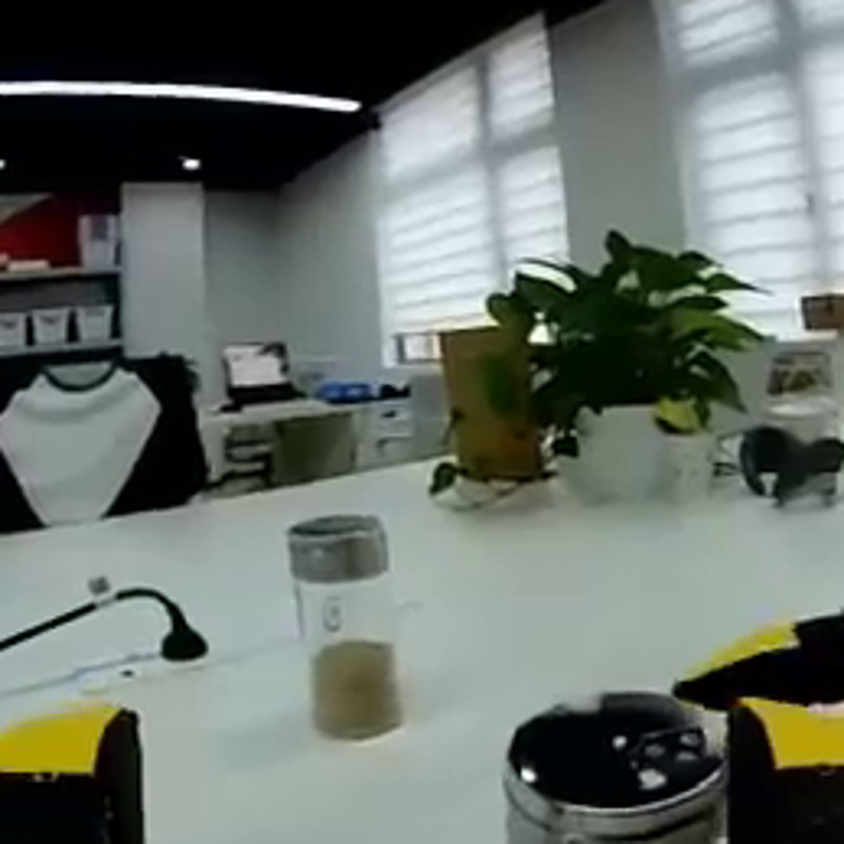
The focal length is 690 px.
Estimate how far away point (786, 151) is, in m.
2.17
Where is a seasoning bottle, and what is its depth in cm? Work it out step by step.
Location: (334, 552)
Edge pixels: (306, 632), (393, 621)
Span in pixels = √((393 − 306)² + (632 − 621)²) = 88 px
Real span ≈ 4.9 cm
Distance from the camera = focal length × real span ÷ span in pixels = 690 × 4.9 ÷ 88 = 38.4 cm
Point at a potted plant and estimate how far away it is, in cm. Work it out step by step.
Location: (630, 340)
Edge pixels: (534, 406), (731, 320)
Span in pixels = √((731 − 534)² + (406 − 320)²) = 215 px
Real span ≈ 29.0 cm
Distance from the camera = focal length × real span ÷ span in pixels = 690 × 29.0 ÷ 215 = 93.1 cm
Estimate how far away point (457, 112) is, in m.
3.65
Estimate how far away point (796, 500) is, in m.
0.80
